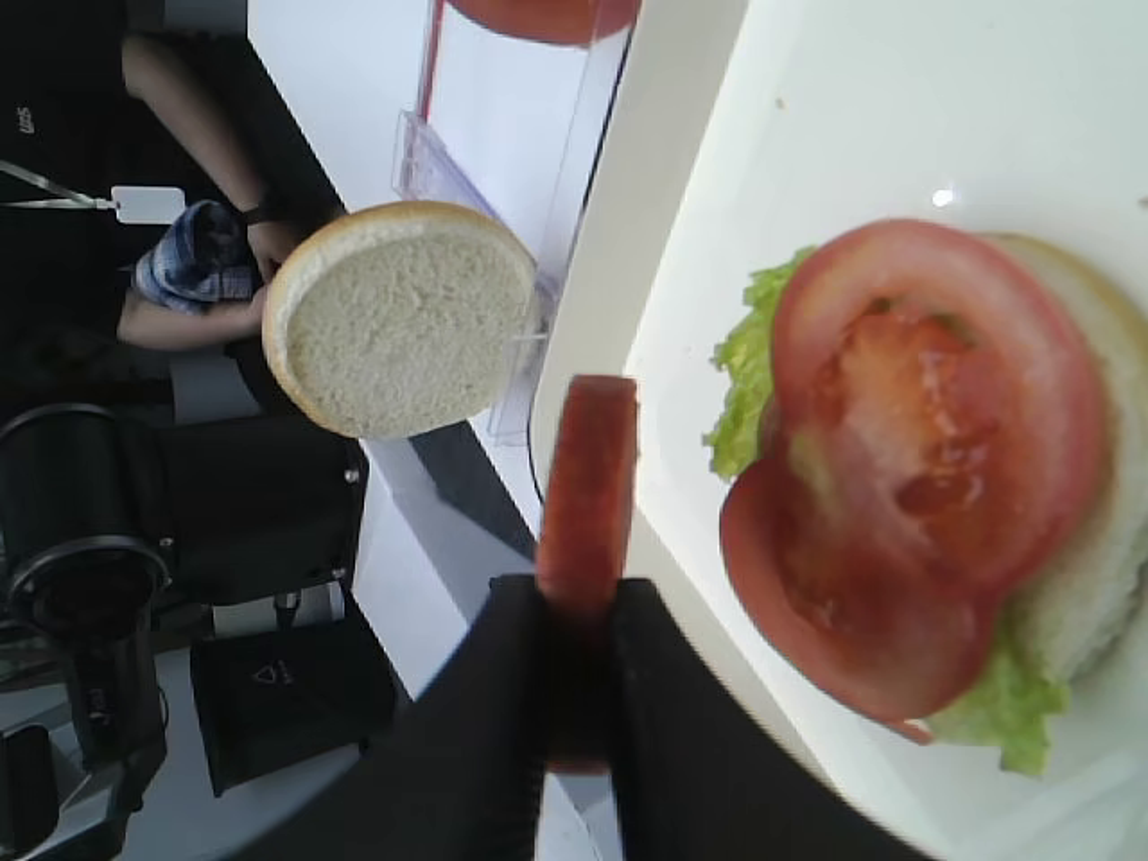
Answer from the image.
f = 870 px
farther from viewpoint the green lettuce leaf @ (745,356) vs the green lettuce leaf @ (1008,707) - the green lettuce leaf @ (745,356)
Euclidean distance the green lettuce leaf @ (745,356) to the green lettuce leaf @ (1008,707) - 8.1 centimetres
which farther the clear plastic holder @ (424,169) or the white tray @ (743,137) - the clear plastic holder
